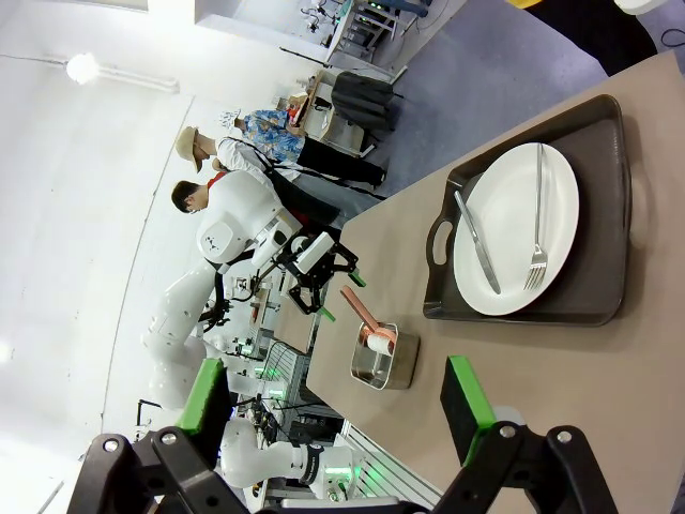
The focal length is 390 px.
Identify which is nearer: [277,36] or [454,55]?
[454,55]

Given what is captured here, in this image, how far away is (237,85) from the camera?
4.19 meters

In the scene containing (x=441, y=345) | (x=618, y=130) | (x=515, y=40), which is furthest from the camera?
(x=515, y=40)

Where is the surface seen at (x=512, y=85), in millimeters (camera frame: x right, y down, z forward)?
(1014, -1080, 2038)

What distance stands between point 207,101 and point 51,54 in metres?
2.24

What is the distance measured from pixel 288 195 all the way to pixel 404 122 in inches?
84.08

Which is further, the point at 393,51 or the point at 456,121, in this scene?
the point at 393,51

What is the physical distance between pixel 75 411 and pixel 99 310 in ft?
4.26

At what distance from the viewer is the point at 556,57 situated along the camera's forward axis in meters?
1.68

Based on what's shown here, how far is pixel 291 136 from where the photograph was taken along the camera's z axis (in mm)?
3785

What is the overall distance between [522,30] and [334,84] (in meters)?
2.14

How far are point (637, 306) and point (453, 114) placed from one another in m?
2.70

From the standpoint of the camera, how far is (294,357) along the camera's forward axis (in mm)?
2205

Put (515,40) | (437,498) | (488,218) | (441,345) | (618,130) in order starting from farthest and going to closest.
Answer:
(515,40) > (437,498) > (441,345) > (488,218) > (618,130)

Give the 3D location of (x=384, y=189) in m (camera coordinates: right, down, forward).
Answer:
(0.396, -0.738, 3.794)

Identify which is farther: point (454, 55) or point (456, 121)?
point (454, 55)

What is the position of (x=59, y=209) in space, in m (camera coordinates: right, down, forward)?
(-3.298, -0.626, 3.618)

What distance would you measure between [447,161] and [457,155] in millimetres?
113

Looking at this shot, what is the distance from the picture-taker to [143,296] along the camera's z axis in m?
4.07

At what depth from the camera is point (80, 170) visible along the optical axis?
146.94 inches

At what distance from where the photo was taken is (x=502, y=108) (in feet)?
6.86

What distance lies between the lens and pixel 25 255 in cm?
341.0

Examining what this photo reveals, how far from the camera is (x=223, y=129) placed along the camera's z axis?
4.47 metres
